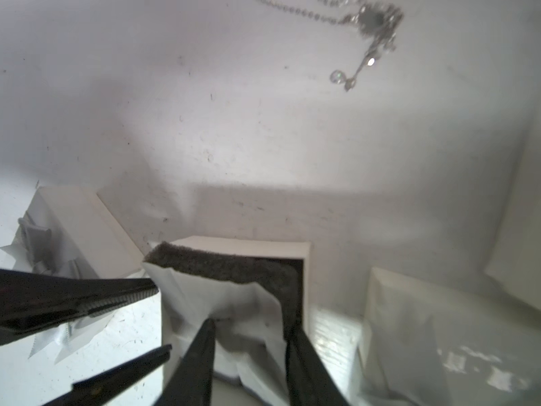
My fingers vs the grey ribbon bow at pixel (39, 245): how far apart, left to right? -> Left 0.122 meters
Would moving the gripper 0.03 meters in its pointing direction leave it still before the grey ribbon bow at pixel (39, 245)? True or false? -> True
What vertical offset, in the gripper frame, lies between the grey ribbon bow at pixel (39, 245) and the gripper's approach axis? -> Up 0.008 meters
